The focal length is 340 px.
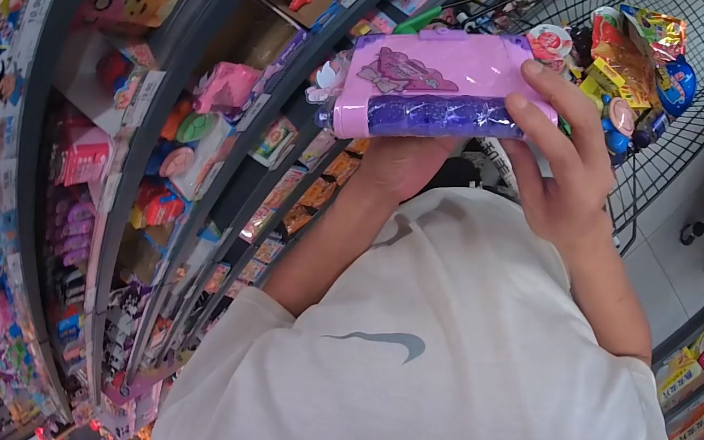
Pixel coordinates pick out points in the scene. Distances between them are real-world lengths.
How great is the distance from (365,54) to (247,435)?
265 mm

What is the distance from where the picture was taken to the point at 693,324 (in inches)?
32.42

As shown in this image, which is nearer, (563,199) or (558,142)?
(558,142)

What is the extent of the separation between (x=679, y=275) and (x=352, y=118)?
153.1 centimetres

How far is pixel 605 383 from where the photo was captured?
179 millimetres

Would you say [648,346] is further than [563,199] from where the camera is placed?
Yes

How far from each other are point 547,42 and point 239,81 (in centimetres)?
63.3

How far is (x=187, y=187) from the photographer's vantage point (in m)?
0.745

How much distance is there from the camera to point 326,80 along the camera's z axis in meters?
0.241

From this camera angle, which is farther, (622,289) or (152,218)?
(152,218)

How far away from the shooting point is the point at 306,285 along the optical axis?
1.180 feet

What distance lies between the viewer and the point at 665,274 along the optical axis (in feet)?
3.028

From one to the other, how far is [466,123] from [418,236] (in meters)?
0.163

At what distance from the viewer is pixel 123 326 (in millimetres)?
1042

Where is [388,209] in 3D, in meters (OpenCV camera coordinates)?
(0.037, -0.010, 0.338)

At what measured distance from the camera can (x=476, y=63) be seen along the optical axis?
0.206 meters

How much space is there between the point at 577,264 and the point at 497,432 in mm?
185

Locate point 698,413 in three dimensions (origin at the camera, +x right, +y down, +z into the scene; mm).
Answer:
(1165, 699, 530)

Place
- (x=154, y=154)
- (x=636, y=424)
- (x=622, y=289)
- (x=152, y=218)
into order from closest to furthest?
(x=636, y=424) → (x=622, y=289) → (x=154, y=154) → (x=152, y=218)

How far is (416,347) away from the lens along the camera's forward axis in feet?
0.669

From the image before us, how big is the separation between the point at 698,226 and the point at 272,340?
144.8cm

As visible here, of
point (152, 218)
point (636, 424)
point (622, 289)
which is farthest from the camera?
point (152, 218)

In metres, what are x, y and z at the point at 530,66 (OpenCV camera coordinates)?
(0.102, -0.094, 0.165)
